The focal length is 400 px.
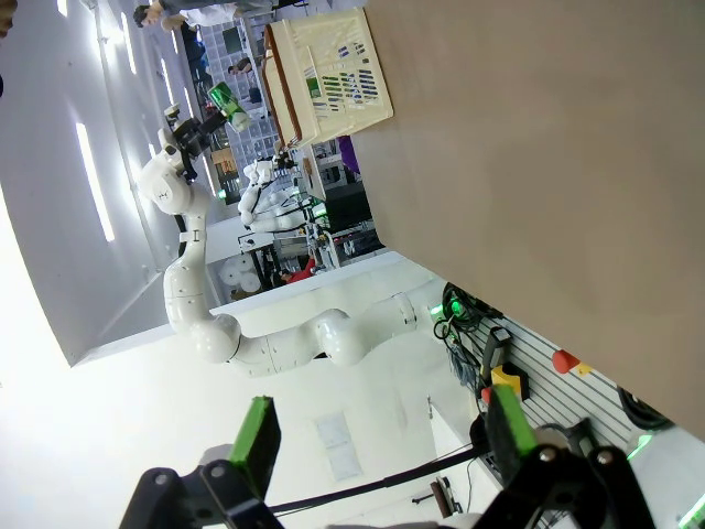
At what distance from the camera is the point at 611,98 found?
27.1cm

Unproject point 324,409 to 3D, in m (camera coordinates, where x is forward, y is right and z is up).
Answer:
(2.152, -0.155, -0.769)

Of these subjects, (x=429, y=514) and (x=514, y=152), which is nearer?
(x=514, y=152)

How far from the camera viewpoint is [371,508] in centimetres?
246.2

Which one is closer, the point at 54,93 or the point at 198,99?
the point at 54,93

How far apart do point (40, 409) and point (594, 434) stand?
103.85 inches

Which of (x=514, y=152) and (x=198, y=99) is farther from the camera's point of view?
(x=198, y=99)

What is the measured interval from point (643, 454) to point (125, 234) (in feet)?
12.134

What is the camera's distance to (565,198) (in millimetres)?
385

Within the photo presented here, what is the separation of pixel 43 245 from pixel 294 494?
221.2cm

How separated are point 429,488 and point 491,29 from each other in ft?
9.161

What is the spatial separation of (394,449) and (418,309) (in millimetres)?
1655

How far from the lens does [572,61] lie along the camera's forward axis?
296mm

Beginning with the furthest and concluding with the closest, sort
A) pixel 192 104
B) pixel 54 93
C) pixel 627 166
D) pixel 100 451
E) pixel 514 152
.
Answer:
pixel 192 104
pixel 54 93
pixel 100 451
pixel 514 152
pixel 627 166

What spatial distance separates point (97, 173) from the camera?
278.0 centimetres

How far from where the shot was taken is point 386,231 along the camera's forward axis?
44.24 inches

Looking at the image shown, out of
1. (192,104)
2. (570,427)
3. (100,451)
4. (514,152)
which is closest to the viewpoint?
(514,152)

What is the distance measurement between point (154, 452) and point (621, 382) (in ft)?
7.611

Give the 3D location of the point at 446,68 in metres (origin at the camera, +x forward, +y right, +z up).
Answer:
(0.516, 0.139, 0.299)

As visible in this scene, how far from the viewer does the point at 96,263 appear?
2.458m

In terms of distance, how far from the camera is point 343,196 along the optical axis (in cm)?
275.6

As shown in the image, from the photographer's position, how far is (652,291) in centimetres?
29.6

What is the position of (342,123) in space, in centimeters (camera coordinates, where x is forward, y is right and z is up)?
(75.6, -1.9, 29.9)
